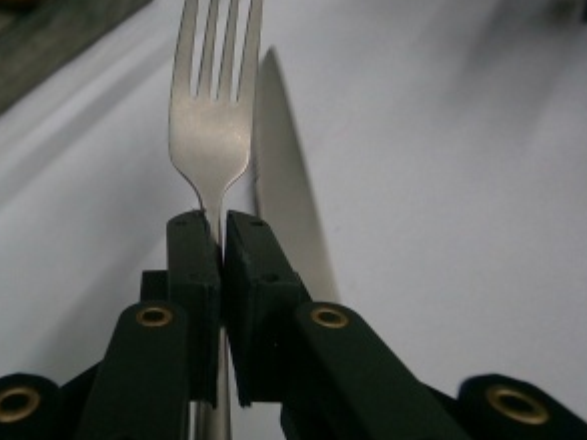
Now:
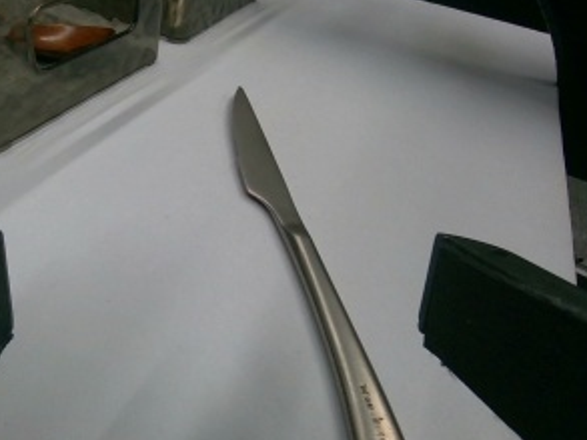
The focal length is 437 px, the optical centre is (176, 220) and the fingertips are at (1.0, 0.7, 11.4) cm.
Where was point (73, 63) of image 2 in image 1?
[13, 33]
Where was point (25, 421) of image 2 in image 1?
out of view
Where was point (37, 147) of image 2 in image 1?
out of view
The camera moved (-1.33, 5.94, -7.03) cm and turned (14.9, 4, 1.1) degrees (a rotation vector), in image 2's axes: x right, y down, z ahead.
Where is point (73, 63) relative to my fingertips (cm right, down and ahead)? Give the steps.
Same point in image 1: (13, 33)
Lens distortion: small
Corrected for the turn = (13, 33) rotated by (-14.9, -4, -1.1) degrees = (-12, 156)
Disparity in y = 156 - 63 = 93 px
Pixels from centre = 156 - 220 = -64 px
Depth = (focal length · move down - pixels from centre · move ahead) / disparity = (437 · 5.94 - (-64) · (-7.03)) / 93 = (2595.78 - 449.92) / 93 = 2145.86 / 93 = 23.1 cm
Right of the camera = (x - centre x) · depth / focal length = (73 - 176) · 23.1 / 437 = -5.4 cm
Down from the camera = (y - centre y) · depth / focal length = (63 - 220) · 23.1 / 437 = -8.3 cm
From the fingertips = (right, down, depth) - fingertips = (-5.4, -8.3, 23.1) - (1.0, 0.7, 11.4) = (-6.4, -9.0, 11.7) cm
Would the fingertips close on that exact spot? no
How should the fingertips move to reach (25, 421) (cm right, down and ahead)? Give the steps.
Same point in image 1: out of view, so can't triangulate
Estimated depth ≈ 13.2 cm
Right of the camera = (x - centre x) · depth / focal length = (25 - 176) · 13.2 / 437 = -4.6 cm
Down from the camera = (y - centre y) · depth / focal length = (421 - 220) · 13.2 / 437 = 6.1 cm
From the fingertips = (right, down, depth) - fingertips = (-4.6, 6.1, 13.2) - (1.0, 0.7, 11.4) = (-5.6, 5.4, 1.8) cm
Would the fingertips close on that exact spot? no
